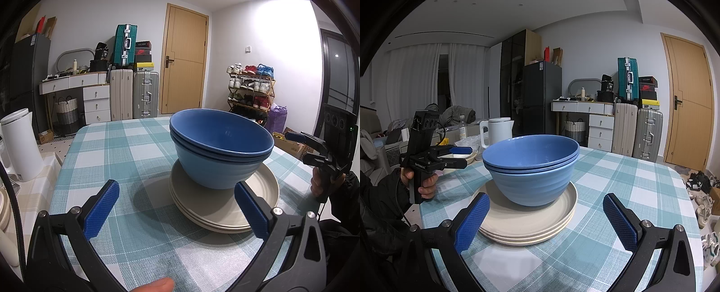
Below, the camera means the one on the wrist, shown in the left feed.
Depth-wise, which is further back, the shoe rack at (251, 87) or the table at (139, 225)?

shoe rack

Determine the distance from the shoe rack at (251, 87) to the table at (139, 225). Use cm. Roughly is fine. Number only.

223

How far back from the lens is point (248, 62)? Use cm. Roughly is fine. Number only.

208

How far back from the lens is point (226, 156)? Use cm. Roughly is fine. Number only.

15

Quick one: depth of point (200, 228)? Use cm. Roughly is fine. Number only.

19

What is the true 3D distance from point (154, 195) to point (237, 117)? Use cm. Roughly is fine. Number only.

24

Which of point (105, 54) or point (154, 195) is the shorter distance from the camera?

point (154, 195)

